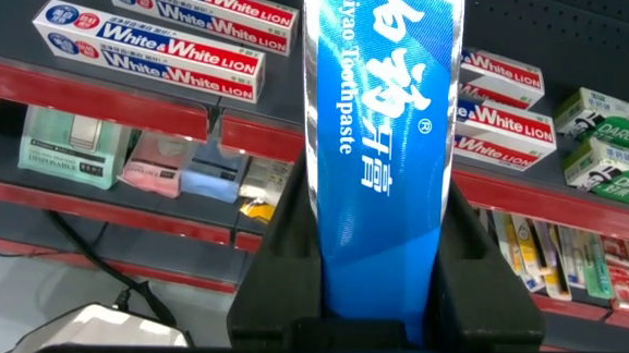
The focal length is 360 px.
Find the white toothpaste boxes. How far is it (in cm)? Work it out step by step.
Pixel: (180, 43)
Opposite edges: (32, 21), (260, 80)
Size in pixels = √((260 - 32)² + (80 - 21)²) = 236 px
Actual size ≈ 21.9 cm
Depth = focal length · actual size / size in pixels = 360 · 21.9 / 236 = 33.4 cm
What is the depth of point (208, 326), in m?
1.090
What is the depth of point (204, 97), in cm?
38.5
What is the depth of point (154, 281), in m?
1.119
